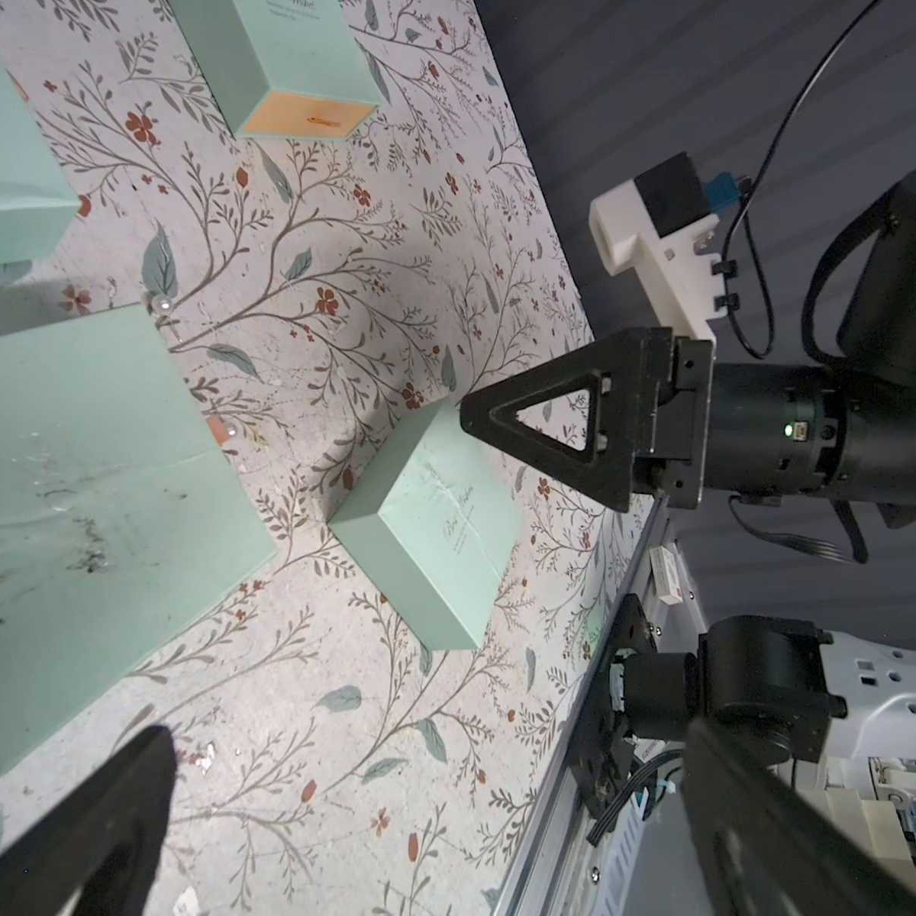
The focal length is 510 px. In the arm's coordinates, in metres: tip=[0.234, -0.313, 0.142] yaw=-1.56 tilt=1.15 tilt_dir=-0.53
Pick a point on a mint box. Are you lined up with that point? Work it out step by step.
Mint box: pixel (281, 59)
Going straight down, the gripper lands at: (138, 731)
Offset right in the picture ~ -0.012 m, after correcting for the viewing angle (in raw pixels, the point is right of the landing spot)
Offset up in the picture ~ 0.272 m
Picture right, in the arm's axes = (cos(yaw), sin(yaw)) = (cos(-1.56), sin(-1.56)) = (0.011, -1.000)
Picture up, in the arm's axes = (-sin(yaw), cos(yaw)) = (1.000, 0.011)
Move = offset right * picture right + offset up * picture up = -0.012 * (0.011, -1.000) + 0.272 * (1.000, 0.011) = (0.272, 0.015) m
New position = tip + move = (0.234, -0.313) + (0.272, 0.015) = (0.506, -0.298) m
Distance to move = sqrt(0.272**2 + 0.015**2) = 0.272 m
Lined up (within 0.02 m)? 0.272 >= 0.02, so no
